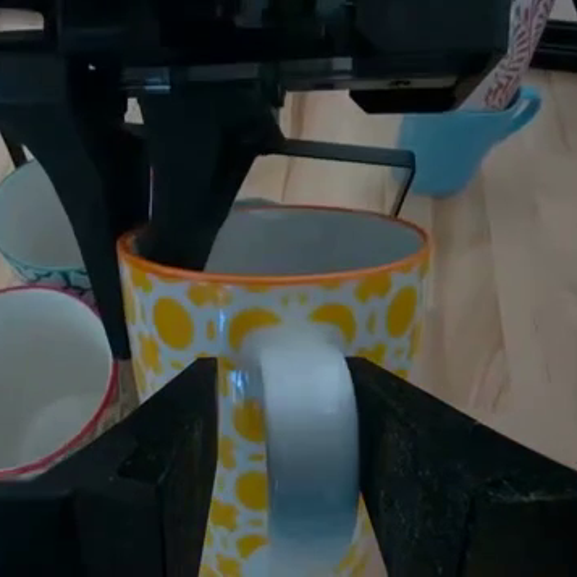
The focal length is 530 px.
If the red-rimmed white mug at (12,382) got shoved toward the patterned mug at (303,299), would it move to the right from the camera's view?
Answer:
yes
For 'the gripper does not have the red-rimmed white mug at (12,382) on its ___ side' to be inaccurate in the camera view, which word goes in the blank, right or left?
Answer:
left
When painting this scene from back to front, would the red-rimmed white mug at (12,382) be painted after the patterned mug at (303,299)?
Answer:
no
Would an on-camera flash light the patterned mug at (303,299) more strongly than the red-rimmed white mug at (12,382)?
Answer:
yes
